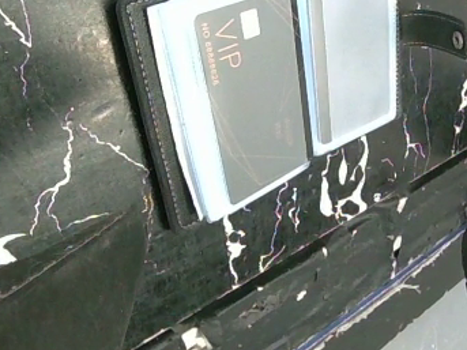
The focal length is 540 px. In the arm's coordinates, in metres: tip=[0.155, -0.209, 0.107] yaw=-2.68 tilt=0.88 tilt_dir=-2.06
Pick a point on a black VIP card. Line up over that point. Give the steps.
Black VIP card: at (249, 98)
Going straight down, the gripper lands at: (144, 134)
Gap right in the picture ≈ 0.046 m
Gap up in the picture ≈ 0.006 m
Picture right, in the arm's axes = (cos(yaw), sin(yaw)) = (cos(-2.68), sin(-2.68)) = (-0.895, -0.445)
Picture up, in the arm's axes = (-sin(yaw), cos(yaw)) = (0.445, -0.895)
Move = gap right * picture right + gap up * picture up = 0.046 * (-0.895, -0.445) + 0.006 * (0.445, -0.895) = (-0.038, -0.026) m
Goal = tip + move = (0.155, -0.209) + (-0.038, -0.026) = (0.117, -0.235) m
Distance to move = sqrt((-0.038)^2 + (-0.026)^2) = 0.046 m
Already lined up (within 0.02 m)? 0.046 >= 0.02, so no
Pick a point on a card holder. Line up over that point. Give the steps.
Card holder: at (154, 79)
Going straight down, the gripper lands at: (144, 134)
Gap right in the picture ≈ 0.006 m
Gap up in the picture ≈ 0.021 m
Picture right, in the arm's axes = (cos(yaw), sin(yaw)) = (cos(-2.68), sin(-2.68)) = (-0.895, -0.445)
Picture up, in the arm's axes = (-sin(yaw), cos(yaw)) = (0.445, -0.895)
Move = gap right * picture right + gap up * picture up = 0.006 * (-0.895, -0.445) + 0.021 * (0.445, -0.895) = (0.004, -0.021) m
Goal = tip + move = (0.155, -0.209) + (0.004, -0.021) = (0.159, -0.230) m
Distance to move = sqrt(0.004^2 + (-0.021)^2) = 0.021 m
Already lined up (within 0.02 m)? 0.021 >= 0.02, so no
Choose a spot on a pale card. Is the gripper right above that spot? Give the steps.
Pale card: at (351, 38)
Going straight down, the gripper lands at: (144, 134)
Gap right in the picture ≈ 0.113 m
Gap up in the picture ≈ 0.022 m
Picture right, in the arm's axes = (cos(yaw), sin(yaw)) = (cos(-2.68), sin(-2.68)) = (-0.895, -0.445)
Picture up, in the arm's axes = (-sin(yaw), cos(yaw)) = (0.445, -0.895)
Move = gap right * picture right + gap up * picture up = 0.113 * (-0.895, -0.445) + 0.022 * (0.445, -0.895) = (-0.091, -0.070) m
Goal = tip + move = (0.155, -0.209) + (-0.091, -0.070) = (0.064, -0.279) m
Distance to move = sqrt((-0.091)^2 + (-0.070)^2) = 0.115 m
Lined up (within 0.02 m)? 0.115 >= 0.02, so no
